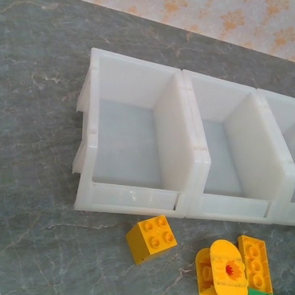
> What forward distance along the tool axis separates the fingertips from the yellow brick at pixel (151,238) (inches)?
5.9 in
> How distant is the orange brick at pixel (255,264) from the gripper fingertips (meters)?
0.319 m
